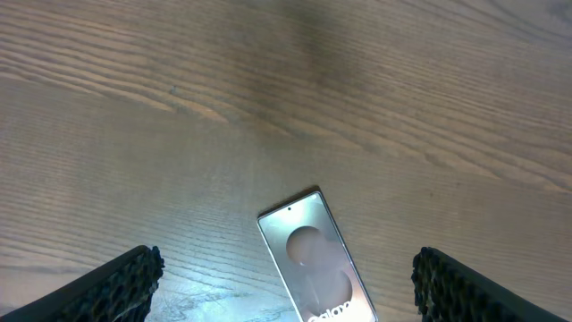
**Question:** Report fingertip-to-phone at pixel x=312, y=259 range.
[1] 248 millimeters
[2] 119 millimeters
**Answer:** 1

